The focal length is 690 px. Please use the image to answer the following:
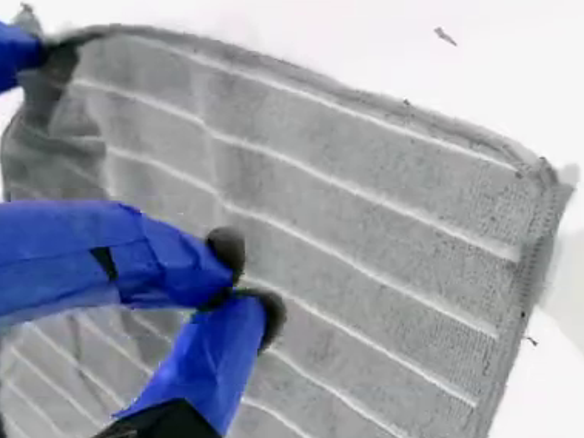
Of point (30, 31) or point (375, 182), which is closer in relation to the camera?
point (375, 182)

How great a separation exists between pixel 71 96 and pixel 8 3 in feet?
0.27

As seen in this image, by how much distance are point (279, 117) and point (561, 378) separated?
0.438ft

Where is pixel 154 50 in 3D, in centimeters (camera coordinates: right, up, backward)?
(-5.9, 7.3, -30.6)

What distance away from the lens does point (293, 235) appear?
267 mm

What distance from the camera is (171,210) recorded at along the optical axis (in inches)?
12.10

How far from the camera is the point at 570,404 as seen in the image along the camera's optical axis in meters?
0.20

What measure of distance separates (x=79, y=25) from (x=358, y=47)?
0.552 feet

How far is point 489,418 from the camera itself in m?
0.22

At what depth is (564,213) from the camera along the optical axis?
19.9 cm

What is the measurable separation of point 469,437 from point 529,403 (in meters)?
0.03

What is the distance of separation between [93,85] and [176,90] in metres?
0.06

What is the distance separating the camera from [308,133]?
0.836ft

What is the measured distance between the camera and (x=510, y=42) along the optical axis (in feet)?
0.67

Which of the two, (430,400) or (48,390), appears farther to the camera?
(48,390)

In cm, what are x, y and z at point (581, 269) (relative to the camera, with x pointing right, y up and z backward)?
(8.3, -1.4, -19.8)

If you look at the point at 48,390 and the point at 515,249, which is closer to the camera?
the point at 515,249

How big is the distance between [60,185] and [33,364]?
11.6cm

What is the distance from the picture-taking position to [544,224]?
204 mm

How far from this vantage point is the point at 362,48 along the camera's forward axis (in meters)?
0.24

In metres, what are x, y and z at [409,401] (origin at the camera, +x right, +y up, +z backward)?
(0.041, -0.063, -0.239)
